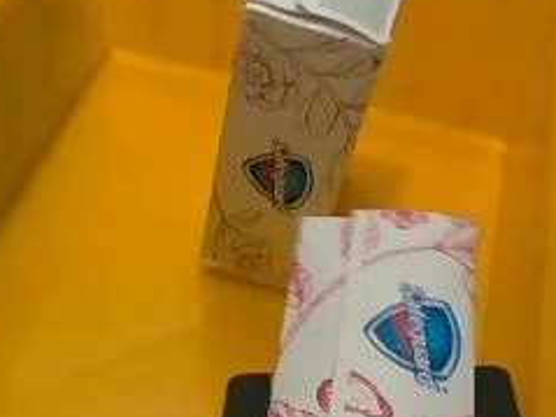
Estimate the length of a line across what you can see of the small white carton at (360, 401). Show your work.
Real span ≈ 3.4 cm
Opposite edges: (270, 402), (472, 400)
Span in the image = √((472 - 270)² + (402 - 400)²) = 202 px
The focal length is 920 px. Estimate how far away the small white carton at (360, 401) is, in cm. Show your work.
Depth = focal length × real span / span in the image = 920 × 3.4 / 202 = 15.5 cm
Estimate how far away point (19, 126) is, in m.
0.28
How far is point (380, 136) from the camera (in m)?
0.33
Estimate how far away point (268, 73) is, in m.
0.23
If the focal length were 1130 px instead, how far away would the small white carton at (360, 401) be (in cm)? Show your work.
Depth = focal length × real span / span in the image = 1130 × 3.4 / 202 = 19.0 cm
